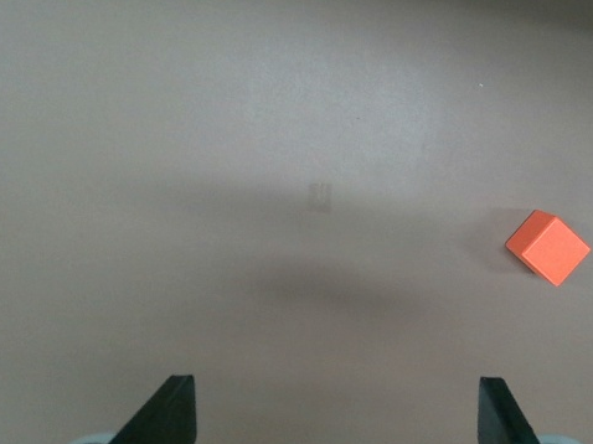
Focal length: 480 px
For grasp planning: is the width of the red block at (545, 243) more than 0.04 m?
Yes
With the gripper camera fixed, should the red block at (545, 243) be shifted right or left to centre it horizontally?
Left
